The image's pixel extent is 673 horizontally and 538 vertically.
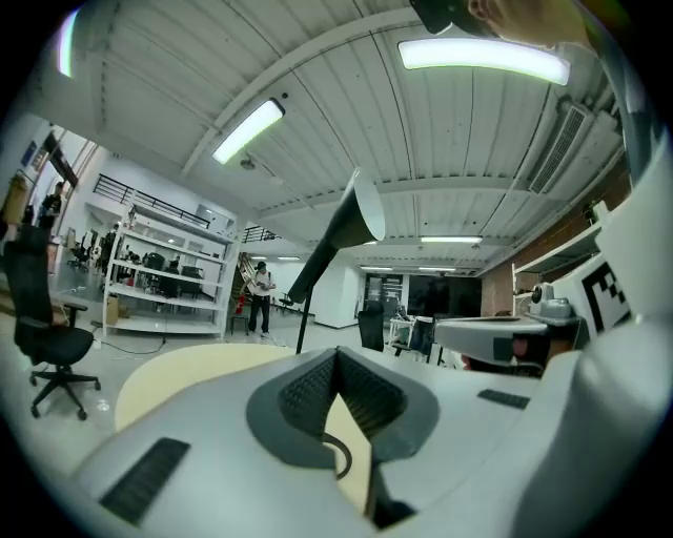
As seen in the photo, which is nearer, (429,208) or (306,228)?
(429,208)

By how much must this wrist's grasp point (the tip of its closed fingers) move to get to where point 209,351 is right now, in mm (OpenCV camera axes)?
(-683, 384, 531)

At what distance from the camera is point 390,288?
521.1 centimetres

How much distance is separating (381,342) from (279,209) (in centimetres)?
330.0

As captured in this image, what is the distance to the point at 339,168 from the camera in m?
2.14

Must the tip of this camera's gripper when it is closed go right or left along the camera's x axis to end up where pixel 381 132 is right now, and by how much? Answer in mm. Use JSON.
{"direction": "right", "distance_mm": 477}

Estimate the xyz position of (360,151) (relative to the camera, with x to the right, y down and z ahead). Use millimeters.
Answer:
(280, -1512, 1775)

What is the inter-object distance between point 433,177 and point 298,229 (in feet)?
12.36

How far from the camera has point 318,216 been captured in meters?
3.72

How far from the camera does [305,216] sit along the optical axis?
12.410ft

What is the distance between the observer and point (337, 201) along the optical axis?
2.65m

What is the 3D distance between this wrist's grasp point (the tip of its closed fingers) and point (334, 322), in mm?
5632

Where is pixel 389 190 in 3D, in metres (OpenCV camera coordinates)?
(0.778, -1.187, 2.218)

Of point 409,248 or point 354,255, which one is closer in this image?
point 409,248

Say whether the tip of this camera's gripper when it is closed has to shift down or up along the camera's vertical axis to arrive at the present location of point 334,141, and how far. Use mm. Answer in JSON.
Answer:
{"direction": "up", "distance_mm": 1638}

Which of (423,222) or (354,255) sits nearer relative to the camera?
(423,222)

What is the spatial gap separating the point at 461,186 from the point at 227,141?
297.2cm

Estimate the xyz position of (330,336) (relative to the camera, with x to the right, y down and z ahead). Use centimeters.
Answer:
(-22.7, 200.7, 442.1)

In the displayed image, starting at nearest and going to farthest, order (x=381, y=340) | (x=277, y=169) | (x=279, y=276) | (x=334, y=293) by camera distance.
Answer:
(x=381, y=340)
(x=277, y=169)
(x=334, y=293)
(x=279, y=276)

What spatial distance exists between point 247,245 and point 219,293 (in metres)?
3.93

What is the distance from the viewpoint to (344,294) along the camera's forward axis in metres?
5.42

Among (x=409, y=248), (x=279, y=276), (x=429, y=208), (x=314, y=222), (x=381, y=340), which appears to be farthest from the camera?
(x=279, y=276)

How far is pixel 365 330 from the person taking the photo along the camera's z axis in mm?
1736

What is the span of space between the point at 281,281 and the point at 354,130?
18.947 ft

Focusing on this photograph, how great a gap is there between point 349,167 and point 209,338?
374.9 cm

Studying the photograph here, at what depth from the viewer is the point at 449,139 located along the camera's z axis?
127.6cm

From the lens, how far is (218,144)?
5.376ft
